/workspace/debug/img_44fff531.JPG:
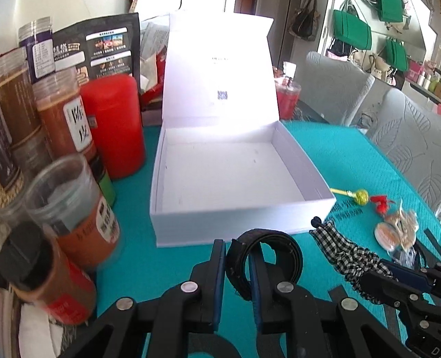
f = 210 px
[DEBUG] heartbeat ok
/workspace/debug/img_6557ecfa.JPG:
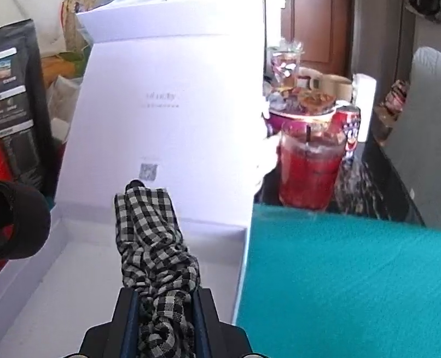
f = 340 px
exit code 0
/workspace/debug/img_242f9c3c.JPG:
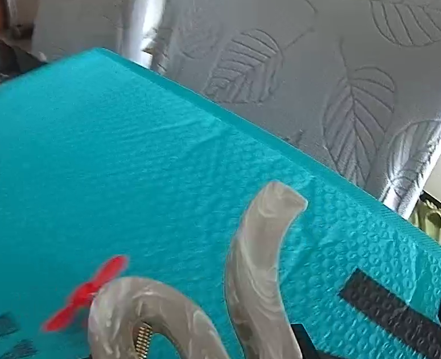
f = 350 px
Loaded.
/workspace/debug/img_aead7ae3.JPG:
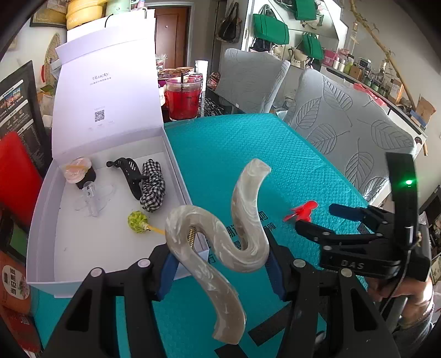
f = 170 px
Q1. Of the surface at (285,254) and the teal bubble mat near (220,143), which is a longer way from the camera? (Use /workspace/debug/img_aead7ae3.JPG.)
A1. the teal bubble mat near (220,143)

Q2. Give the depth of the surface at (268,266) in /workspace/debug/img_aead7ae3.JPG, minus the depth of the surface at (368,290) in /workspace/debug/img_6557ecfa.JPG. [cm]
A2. -23.2 centimetres

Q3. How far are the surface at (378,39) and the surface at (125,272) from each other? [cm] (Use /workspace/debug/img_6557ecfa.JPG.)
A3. 343.6 centimetres

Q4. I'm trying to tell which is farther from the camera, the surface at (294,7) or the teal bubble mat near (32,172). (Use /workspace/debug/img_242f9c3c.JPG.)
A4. the surface at (294,7)

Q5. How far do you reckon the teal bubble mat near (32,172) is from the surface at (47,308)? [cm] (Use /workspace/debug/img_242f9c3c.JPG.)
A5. 11.5 centimetres

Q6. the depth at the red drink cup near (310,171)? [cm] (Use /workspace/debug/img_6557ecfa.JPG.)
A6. 40.9 centimetres

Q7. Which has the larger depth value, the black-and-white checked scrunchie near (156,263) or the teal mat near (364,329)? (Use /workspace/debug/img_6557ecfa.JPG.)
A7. the teal mat

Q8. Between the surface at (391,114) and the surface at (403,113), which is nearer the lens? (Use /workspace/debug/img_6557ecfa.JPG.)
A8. the surface at (403,113)

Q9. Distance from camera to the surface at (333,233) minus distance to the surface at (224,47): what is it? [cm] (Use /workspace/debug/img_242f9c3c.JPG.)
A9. -22.2 centimetres

